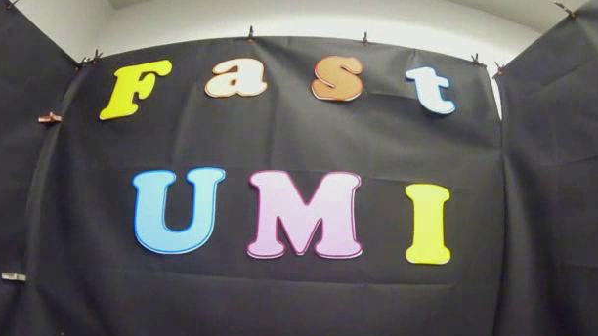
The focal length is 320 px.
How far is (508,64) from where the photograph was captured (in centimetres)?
118.3

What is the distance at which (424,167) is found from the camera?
1063 mm

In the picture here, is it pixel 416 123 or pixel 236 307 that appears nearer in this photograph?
pixel 236 307

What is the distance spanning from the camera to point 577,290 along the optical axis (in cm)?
56.8

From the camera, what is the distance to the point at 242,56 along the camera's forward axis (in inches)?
51.52

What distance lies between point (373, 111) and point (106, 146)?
1.03 m

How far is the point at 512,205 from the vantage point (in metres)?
0.96

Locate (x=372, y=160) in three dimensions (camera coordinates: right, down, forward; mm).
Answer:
(246, -35, 1069)

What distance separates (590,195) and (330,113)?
913 mm

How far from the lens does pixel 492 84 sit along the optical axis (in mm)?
1283

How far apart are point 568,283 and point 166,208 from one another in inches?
50.25

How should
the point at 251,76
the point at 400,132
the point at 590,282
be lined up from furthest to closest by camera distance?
1. the point at 251,76
2. the point at 400,132
3. the point at 590,282

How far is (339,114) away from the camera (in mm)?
1156

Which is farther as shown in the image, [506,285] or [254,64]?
[254,64]

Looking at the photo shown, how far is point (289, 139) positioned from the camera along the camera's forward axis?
43.49 inches

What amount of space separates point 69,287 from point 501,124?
72.95 inches

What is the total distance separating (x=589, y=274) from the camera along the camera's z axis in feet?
1.80

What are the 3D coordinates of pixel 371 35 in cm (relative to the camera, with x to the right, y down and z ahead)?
(31.5, -75.7, 140.2)

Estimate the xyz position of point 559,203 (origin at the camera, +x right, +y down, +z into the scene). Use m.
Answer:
(0.801, 0.061, 0.757)

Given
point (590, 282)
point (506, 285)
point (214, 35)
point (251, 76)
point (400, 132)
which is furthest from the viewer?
point (214, 35)

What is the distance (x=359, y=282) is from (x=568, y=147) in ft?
2.82

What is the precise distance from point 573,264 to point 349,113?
3.072 ft

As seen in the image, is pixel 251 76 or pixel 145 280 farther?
pixel 251 76
